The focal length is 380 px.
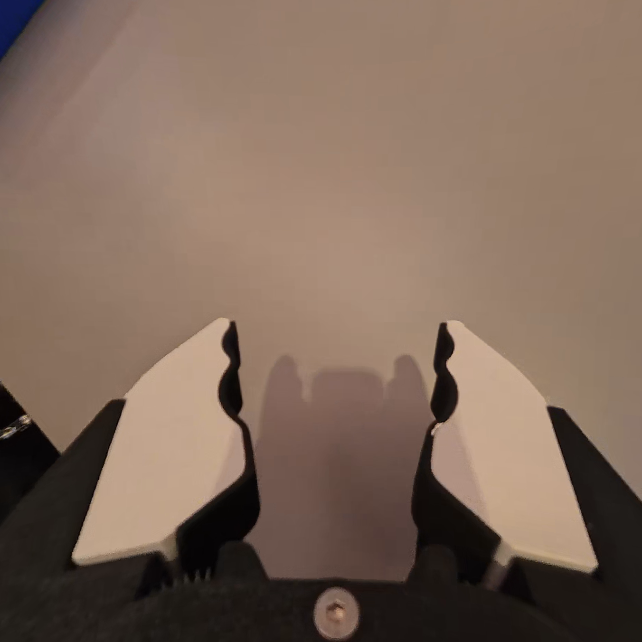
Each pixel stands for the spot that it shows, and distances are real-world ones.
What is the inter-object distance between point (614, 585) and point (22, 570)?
87 mm

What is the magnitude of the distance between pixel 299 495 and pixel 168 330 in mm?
161

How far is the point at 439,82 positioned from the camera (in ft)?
0.96

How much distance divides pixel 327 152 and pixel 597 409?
0.26 meters

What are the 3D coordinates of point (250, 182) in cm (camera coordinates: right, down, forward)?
(-5.5, -10.8, 31.8)

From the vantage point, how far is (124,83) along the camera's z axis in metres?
0.38

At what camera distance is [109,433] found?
0.08 m

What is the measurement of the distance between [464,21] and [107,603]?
0.39 meters

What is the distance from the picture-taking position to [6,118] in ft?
1.37

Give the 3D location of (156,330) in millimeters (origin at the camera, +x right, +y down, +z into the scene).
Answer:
(-128, 10, 308)

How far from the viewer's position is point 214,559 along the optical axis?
0.219 ft

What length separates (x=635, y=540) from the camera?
5.7 centimetres

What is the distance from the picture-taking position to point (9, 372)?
0.34 metres

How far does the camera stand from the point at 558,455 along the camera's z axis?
72 mm

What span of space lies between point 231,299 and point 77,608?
254 mm

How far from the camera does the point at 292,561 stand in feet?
0.78

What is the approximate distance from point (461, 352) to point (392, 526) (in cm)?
16.9

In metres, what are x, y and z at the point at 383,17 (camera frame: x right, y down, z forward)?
(0.051, -0.238, 0.322)
